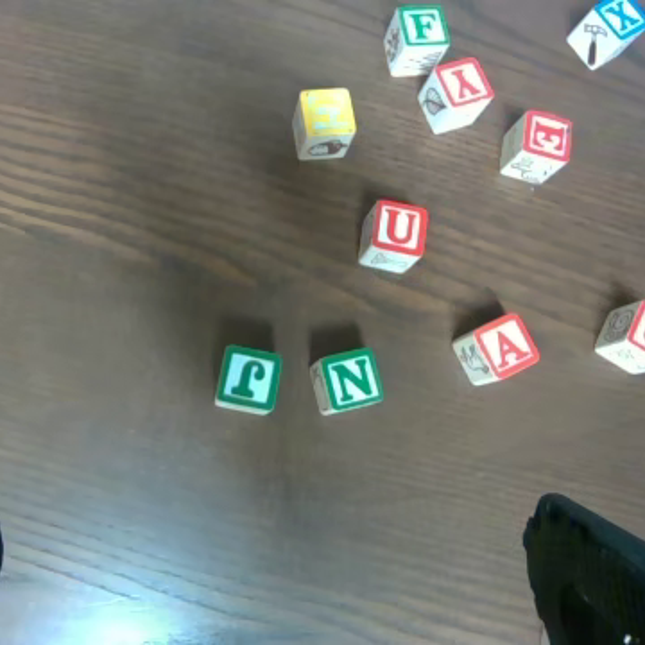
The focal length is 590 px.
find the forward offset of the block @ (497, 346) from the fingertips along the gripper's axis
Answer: 213 millimeters
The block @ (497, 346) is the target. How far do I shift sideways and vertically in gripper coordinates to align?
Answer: 133 millimeters right, 81 millimeters down
